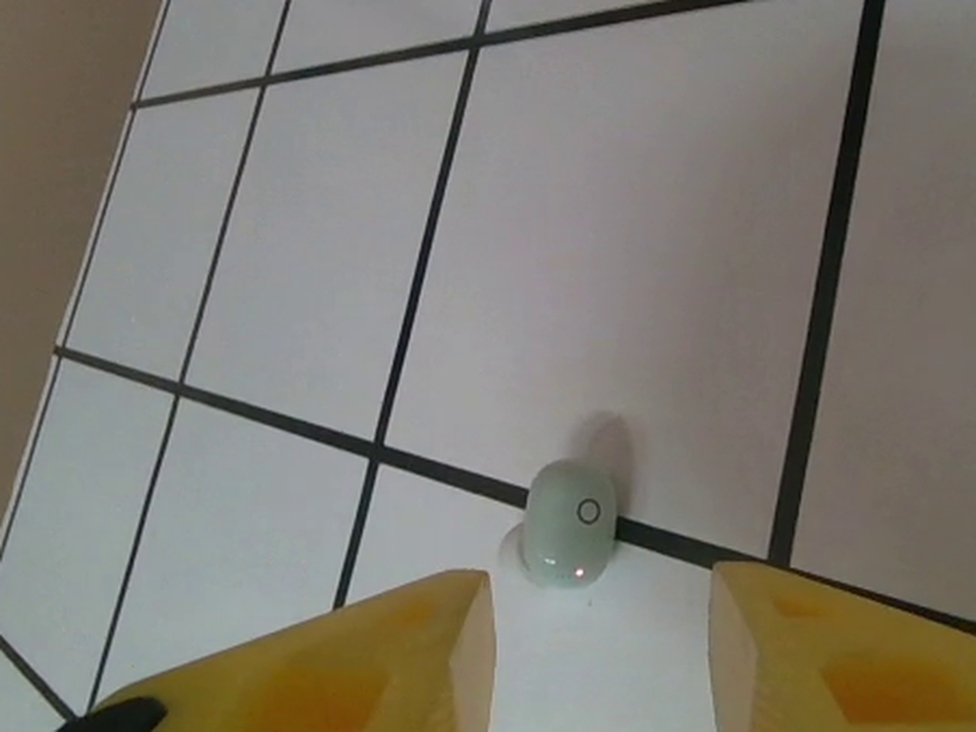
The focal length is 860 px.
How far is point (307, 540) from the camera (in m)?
0.201
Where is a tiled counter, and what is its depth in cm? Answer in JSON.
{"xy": [648, 201], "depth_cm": 16.1}
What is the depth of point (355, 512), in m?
0.192
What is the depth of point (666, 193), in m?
0.159
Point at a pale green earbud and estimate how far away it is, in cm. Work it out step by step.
Position in the image: (573, 525)
Edge pixels: (566, 458), (566, 588)
Size in pixels = 588 - 458 = 130 px
Actual size ≈ 2.2 cm
Depth = focal length * actual size / size in pixels = 860 * 2.2 / 130 = 14.6 cm
